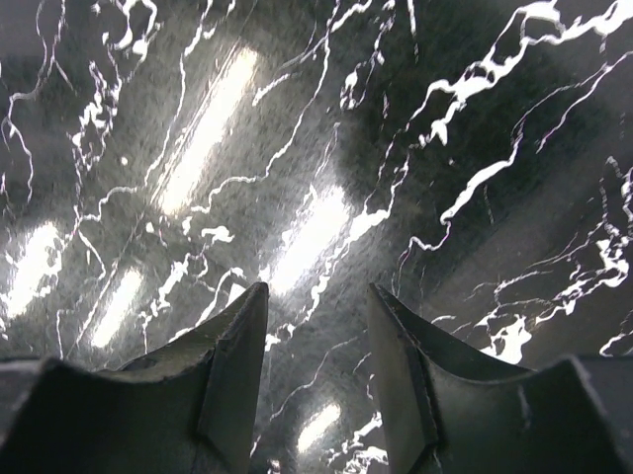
Who is nearer to the camera, point (x=296, y=162) or point (x=430, y=341)?

point (x=430, y=341)

